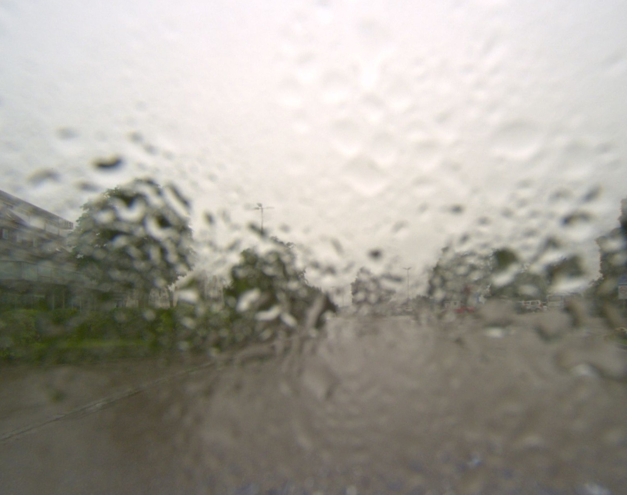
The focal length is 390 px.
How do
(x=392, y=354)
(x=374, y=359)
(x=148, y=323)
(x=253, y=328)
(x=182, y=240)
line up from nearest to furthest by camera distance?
(x=374, y=359), (x=392, y=354), (x=148, y=323), (x=253, y=328), (x=182, y=240)

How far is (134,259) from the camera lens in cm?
1699

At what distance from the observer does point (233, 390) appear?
749cm

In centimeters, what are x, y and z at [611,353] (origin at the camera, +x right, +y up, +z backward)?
(848, -298, -1013)

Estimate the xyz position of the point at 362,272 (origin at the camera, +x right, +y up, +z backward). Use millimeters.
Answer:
(8504, -4551, -65940)

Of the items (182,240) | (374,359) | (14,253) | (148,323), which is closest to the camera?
(374,359)

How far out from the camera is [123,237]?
16393mm

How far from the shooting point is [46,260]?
3808 centimetres

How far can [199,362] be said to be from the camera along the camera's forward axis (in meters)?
12.9

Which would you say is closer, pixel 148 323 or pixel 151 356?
pixel 151 356

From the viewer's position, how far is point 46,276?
21838 millimetres

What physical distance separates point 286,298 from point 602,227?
21265mm

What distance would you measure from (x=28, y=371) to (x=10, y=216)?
36750 mm

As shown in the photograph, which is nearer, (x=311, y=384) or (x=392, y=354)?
(x=311, y=384)

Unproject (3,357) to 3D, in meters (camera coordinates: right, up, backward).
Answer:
(-7.60, -2.75, -9.75)

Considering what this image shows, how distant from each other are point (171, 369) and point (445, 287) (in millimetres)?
28982

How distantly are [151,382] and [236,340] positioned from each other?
6.26m

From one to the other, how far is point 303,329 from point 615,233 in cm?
2181

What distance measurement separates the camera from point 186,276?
63.7 feet

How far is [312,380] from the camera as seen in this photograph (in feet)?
26.7

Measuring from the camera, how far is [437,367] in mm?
8923

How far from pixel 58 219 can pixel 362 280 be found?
55.2 m

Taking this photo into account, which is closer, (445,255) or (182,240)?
(182,240)
